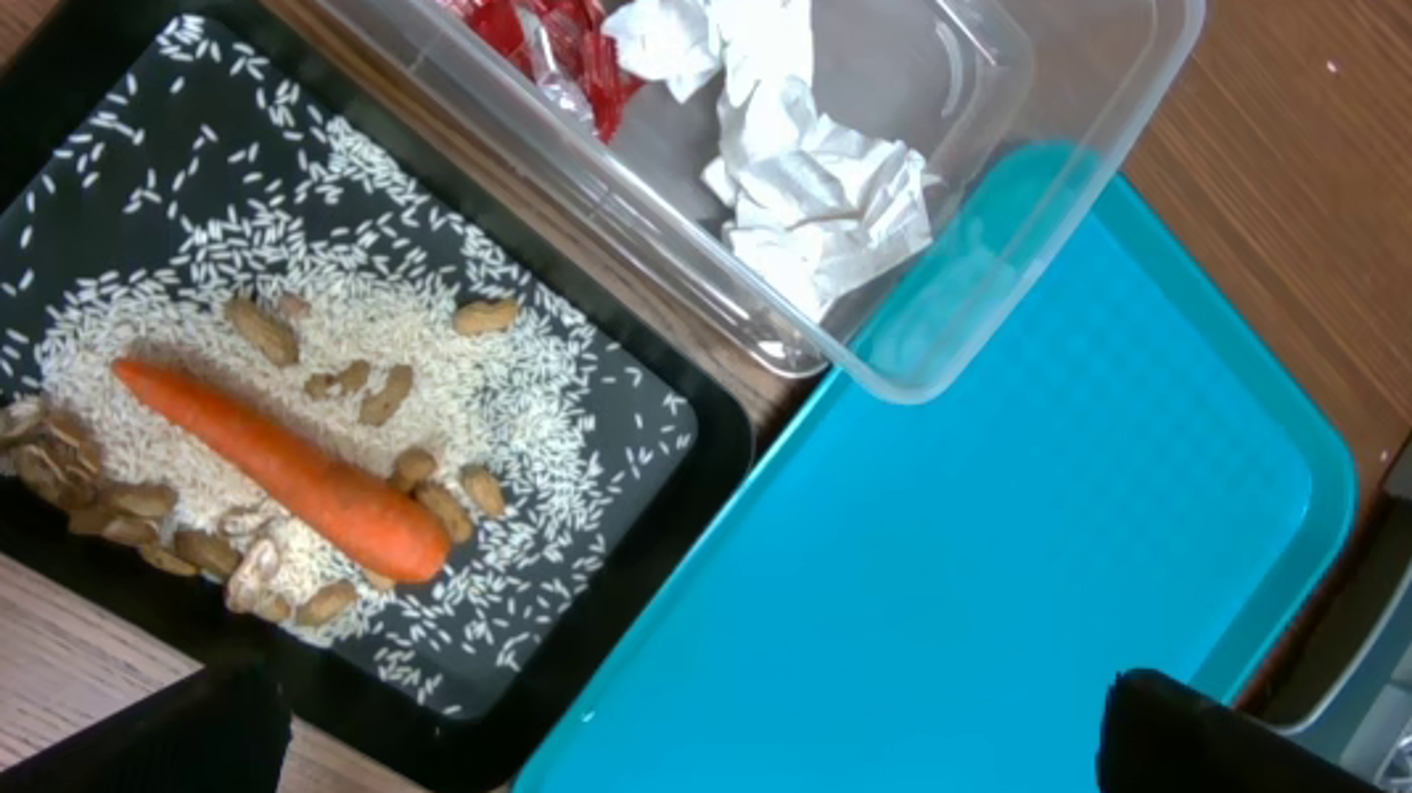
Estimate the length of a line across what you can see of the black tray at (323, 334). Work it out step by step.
Physical span ≈ 19.6 cm
Edges: (101, 603), (459, 172)
Span in the image = sqrt((459 - 101)^2 + (603 - 172)^2) = 560 px
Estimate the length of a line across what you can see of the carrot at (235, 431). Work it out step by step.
Physical span ≈ 13.0 cm
Edges: (124, 358), (439, 567)
Span in the image = sqrt((439 - 124)^2 + (567 - 358)^2) = 378 px
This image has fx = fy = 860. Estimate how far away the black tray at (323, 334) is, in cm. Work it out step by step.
Depth = focal length * physical span / span in the image = 860 * 19.6 / 560 = 30.1 cm
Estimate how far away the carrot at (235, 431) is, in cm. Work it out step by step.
Depth = focal length * physical span / span in the image = 860 * 13.0 / 378 = 29.6 cm
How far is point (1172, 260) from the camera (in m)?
0.414
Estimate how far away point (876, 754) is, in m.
0.416
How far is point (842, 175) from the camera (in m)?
0.324
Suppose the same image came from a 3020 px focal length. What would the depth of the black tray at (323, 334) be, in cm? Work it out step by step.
Depth = focal length * physical span / span in the image = 3020 * 19.6 / 560 = 105.7 cm
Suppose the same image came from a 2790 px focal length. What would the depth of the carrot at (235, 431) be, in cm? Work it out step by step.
Depth = focal length * physical span / span in the image = 2790 * 13.0 / 378 = 96.0 cm
